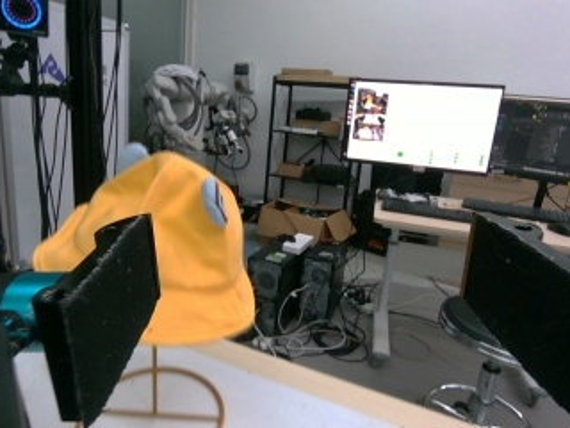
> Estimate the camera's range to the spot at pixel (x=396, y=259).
1.85 m
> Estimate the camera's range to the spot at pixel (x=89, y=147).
1.31 m
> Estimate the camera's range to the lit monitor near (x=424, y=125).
1.63 m
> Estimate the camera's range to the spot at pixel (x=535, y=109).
1.55 m
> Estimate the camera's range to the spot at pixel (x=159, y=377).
0.49 m
